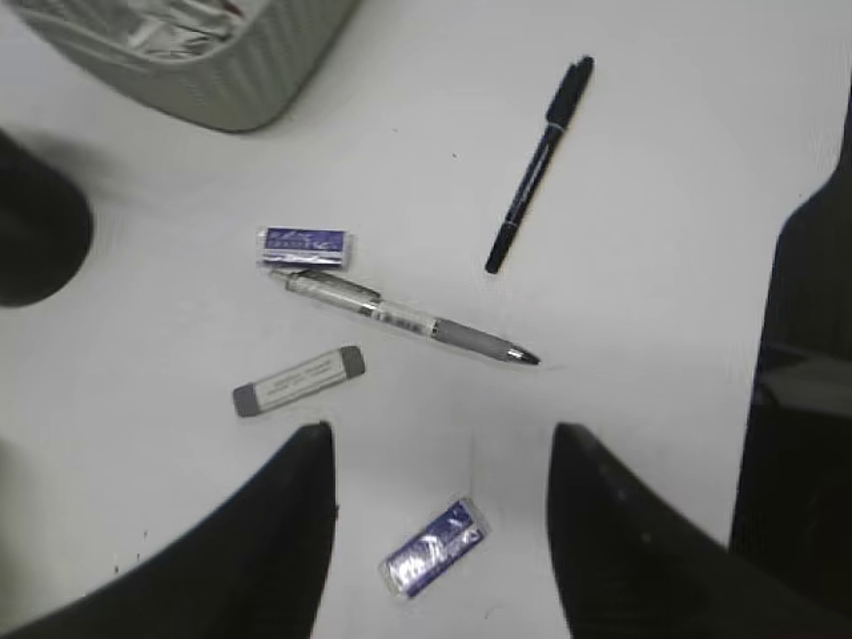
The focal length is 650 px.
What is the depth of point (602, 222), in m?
0.357
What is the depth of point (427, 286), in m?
0.352
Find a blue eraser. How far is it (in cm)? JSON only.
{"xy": [435, 549], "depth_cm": 30.4}
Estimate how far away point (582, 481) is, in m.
0.096
